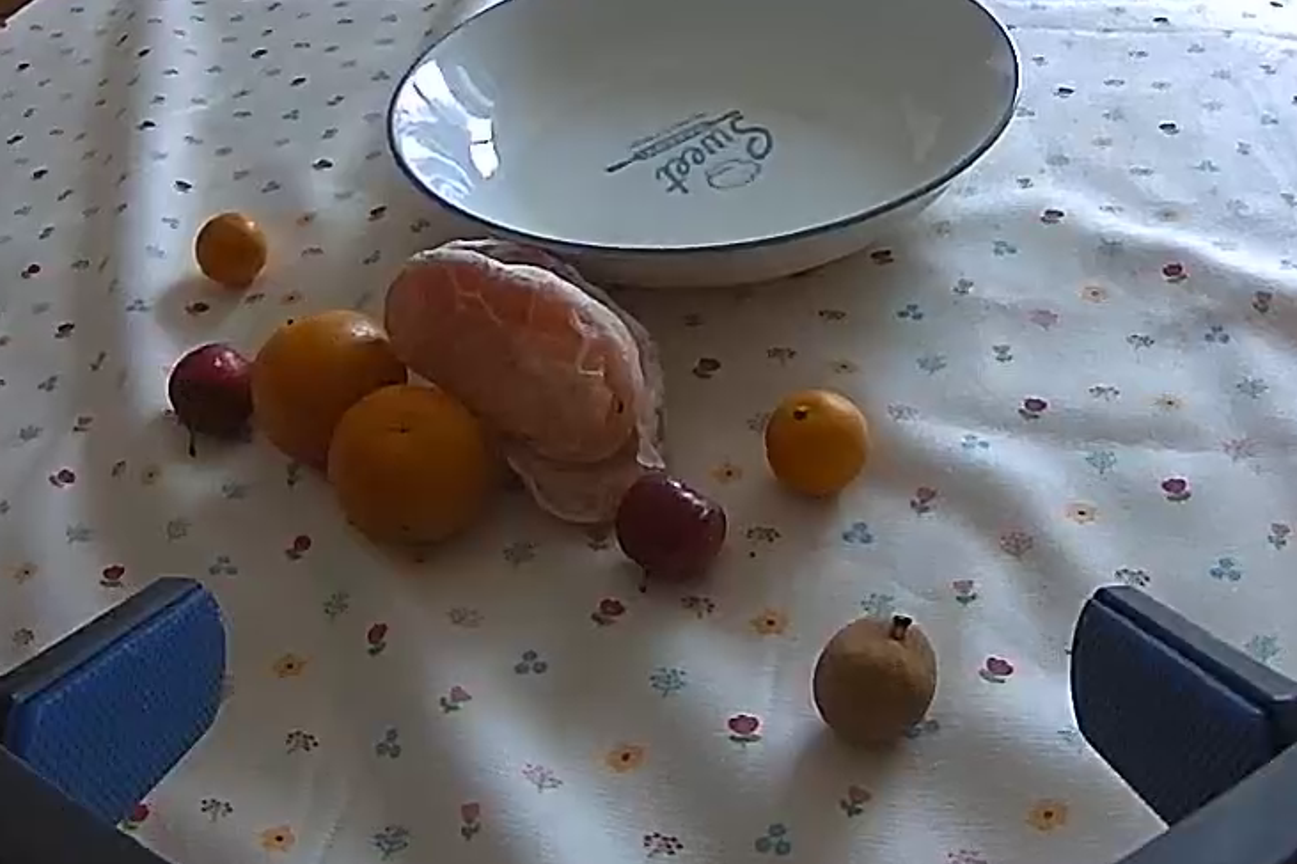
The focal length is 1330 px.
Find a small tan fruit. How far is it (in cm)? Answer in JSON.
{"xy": [875, 678], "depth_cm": 25.3}
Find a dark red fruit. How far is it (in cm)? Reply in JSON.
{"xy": [215, 391], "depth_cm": 35.9}
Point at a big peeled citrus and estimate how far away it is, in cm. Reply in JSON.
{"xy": [526, 355], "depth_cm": 32.1}
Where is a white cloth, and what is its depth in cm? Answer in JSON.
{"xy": [73, 204], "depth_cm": 49.2}
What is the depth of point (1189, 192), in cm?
40.4
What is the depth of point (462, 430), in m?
0.319
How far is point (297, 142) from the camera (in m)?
0.509
